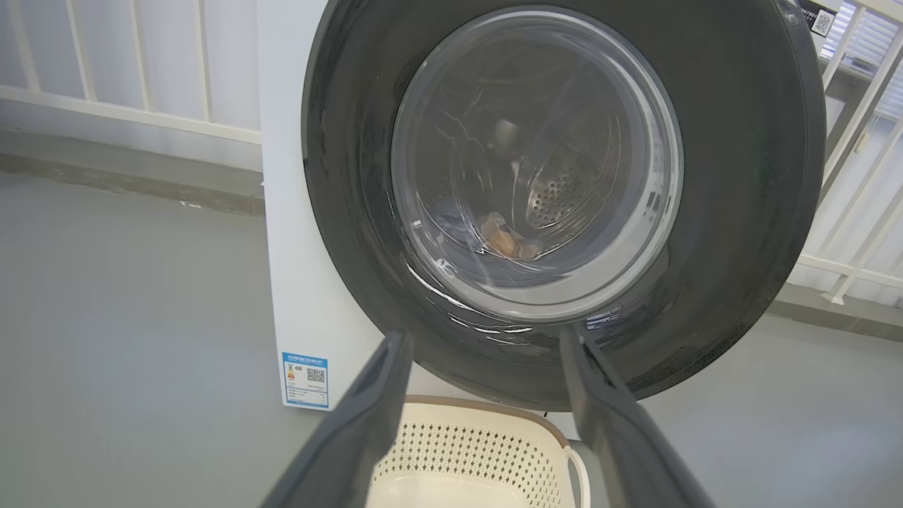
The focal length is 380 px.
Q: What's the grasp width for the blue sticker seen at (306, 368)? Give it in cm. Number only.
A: 6.5
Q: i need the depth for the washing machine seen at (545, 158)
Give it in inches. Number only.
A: 17.4
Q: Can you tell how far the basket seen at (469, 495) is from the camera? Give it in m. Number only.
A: 0.529
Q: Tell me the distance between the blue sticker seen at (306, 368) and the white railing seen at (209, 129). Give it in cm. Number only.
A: 85.8
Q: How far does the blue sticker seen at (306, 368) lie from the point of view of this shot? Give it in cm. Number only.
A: 53.6
